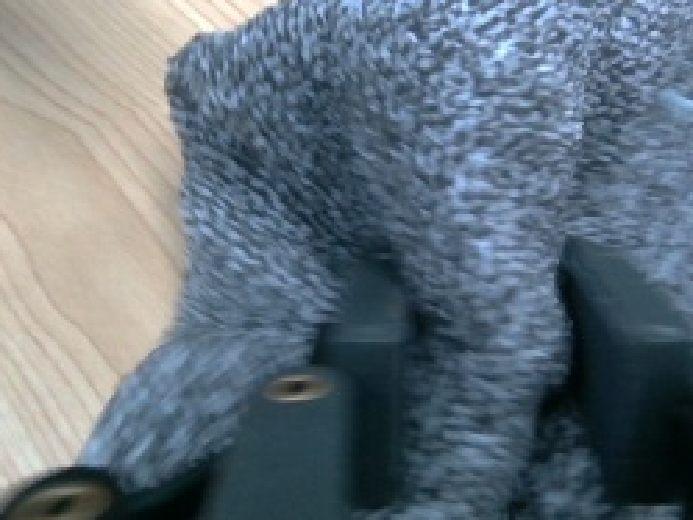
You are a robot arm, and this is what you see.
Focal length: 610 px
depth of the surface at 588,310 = 8 centimetres
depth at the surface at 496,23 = 8 centimetres
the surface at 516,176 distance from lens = 8 centimetres
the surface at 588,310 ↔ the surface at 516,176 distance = 2 centimetres
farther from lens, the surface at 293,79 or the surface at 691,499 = the surface at 293,79
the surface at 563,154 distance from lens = 8 centimetres
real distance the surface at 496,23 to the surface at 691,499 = 7 centimetres
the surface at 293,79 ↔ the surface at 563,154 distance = 4 centimetres
